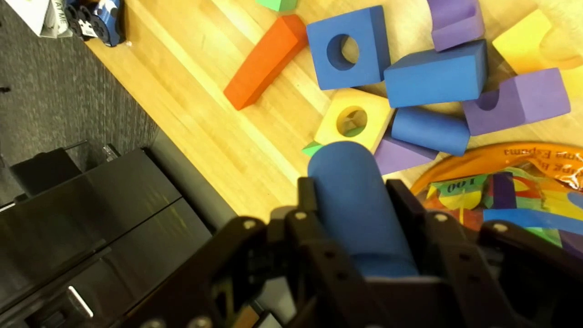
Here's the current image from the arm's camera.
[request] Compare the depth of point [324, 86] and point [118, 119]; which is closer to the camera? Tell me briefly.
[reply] That would be point [324, 86].
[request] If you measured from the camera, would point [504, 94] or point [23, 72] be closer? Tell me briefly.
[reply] Point [504, 94], it seems.
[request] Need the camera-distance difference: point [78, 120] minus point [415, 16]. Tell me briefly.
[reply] Something like 2695 millimeters.
